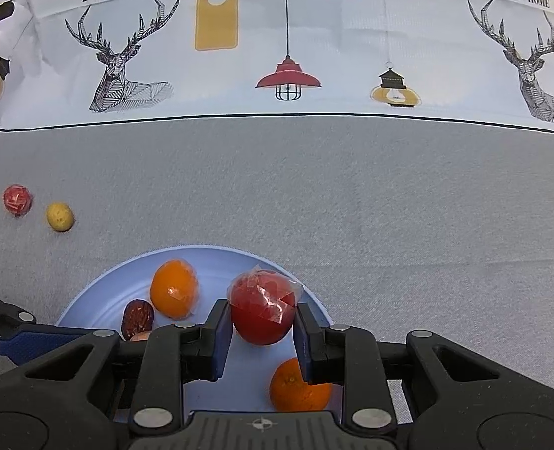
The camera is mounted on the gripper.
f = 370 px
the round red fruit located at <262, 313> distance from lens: 14cm
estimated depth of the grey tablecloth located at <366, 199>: 33cm
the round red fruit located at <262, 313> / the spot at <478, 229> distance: 25cm
